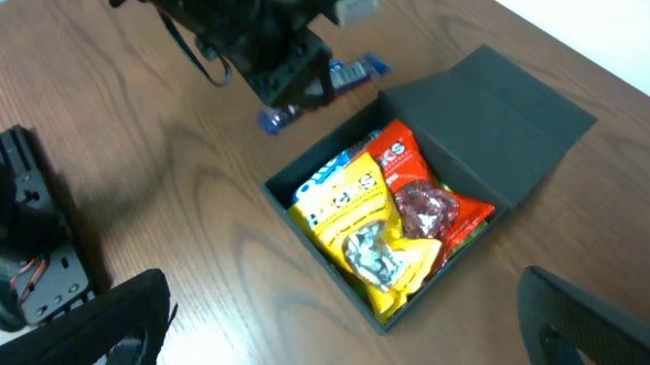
Please say whether the box near [497, 127] lies to the right of the robot's hand. Answer yes or no. Answer: yes
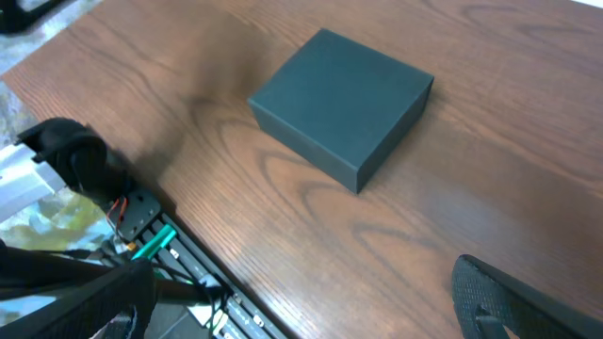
Please say whether the box near [337, 104] lies to the right of the robot's hand. Answer yes or no. Answer: yes
